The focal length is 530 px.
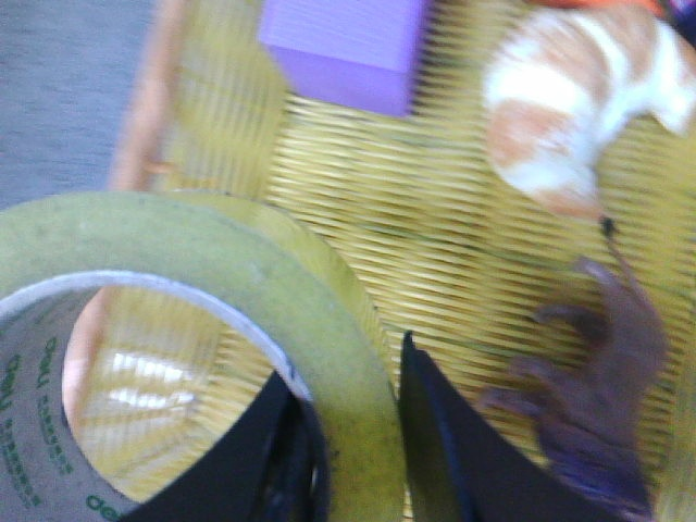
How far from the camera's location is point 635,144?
0.871 ft

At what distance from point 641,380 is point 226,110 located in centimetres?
22.1

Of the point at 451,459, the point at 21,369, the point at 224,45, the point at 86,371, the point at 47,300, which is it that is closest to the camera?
the point at 451,459

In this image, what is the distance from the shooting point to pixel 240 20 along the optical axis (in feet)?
0.833

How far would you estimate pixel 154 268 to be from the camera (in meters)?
0.085

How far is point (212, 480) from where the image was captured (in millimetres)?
71

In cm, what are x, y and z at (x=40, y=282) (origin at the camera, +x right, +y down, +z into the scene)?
(-4.8, 0.5, 8.5)

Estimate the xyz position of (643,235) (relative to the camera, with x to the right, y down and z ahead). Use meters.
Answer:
(0.145, -0.006, 0.262)

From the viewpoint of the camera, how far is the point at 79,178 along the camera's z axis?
11.76 inches

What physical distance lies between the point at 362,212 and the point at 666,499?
0.191 meters

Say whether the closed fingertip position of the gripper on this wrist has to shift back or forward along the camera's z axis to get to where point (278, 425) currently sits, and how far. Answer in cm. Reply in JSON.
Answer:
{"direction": "back", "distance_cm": 3.3}

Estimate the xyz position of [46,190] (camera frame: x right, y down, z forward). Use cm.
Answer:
(-16.6, -3.2, 30.0)

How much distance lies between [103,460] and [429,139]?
0.684 ft

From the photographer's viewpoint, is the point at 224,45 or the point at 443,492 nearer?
the point at 443,492

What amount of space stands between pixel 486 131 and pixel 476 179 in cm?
2.9

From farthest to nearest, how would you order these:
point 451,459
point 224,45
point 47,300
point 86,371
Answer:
point 224,45 → point 86,371 → point 47,300 → point 451,459

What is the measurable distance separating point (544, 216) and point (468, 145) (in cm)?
5.2

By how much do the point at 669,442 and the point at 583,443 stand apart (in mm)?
53

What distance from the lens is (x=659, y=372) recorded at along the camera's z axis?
9.12 inches

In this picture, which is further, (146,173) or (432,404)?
(146,173)

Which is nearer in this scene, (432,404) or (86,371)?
(432,404)

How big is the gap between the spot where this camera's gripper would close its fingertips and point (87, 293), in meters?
0.066

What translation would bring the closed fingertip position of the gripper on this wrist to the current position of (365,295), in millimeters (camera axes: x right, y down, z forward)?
(2, -21, 7)

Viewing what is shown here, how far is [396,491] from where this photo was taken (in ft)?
0.313

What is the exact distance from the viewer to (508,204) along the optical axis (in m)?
0.268

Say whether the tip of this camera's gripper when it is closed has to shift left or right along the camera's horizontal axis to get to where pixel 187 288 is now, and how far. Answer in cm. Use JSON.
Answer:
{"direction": "left", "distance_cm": 2.8}

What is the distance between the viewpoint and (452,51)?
27.8cm
